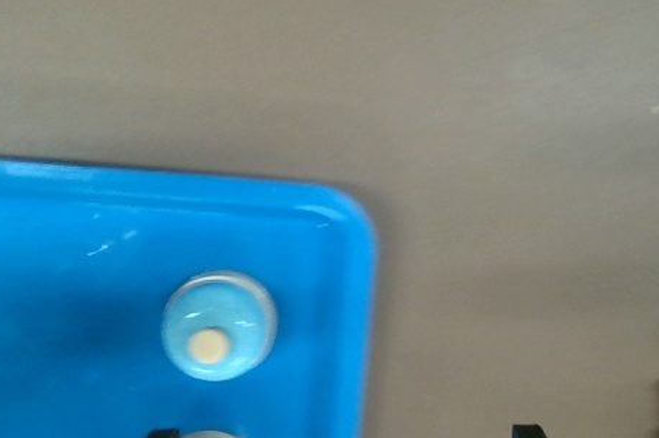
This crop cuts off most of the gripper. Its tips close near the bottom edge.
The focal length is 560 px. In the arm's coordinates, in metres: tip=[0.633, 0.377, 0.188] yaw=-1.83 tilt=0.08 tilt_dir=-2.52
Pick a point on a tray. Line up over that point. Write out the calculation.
Tray: pixel (52, 263)
Spot straight below the gripper: (344, 289)
Gap right in the picture ≈ -0.173 m
Gap up in the picture ≈ 0.015 m
Picture right, in the arm's axes = (cos(yaw), sin(yaw)) = (cos(-1.83), sin(-1.83)) = (-0.256, -0.967)
Picture up, in the arm's axes = (-sin(yaw), cos(yaw)) = (0.967, -0.256)
Move = gap right × picture right + gap up × picture up = -0.173 × (-0.256, -0.967) + 0.015 × (0.967, -0.256) = (0.059, 0.163) m
Target = tip + move = (0.633, 0.377) + (0.059, 0.163) = (0.692, 0.540) m
Length of the move = √(0.059² + 0.163²) = 0.173 m
Lined up already (within 0.02 m)? 0.173 ≥ 0.02, so no
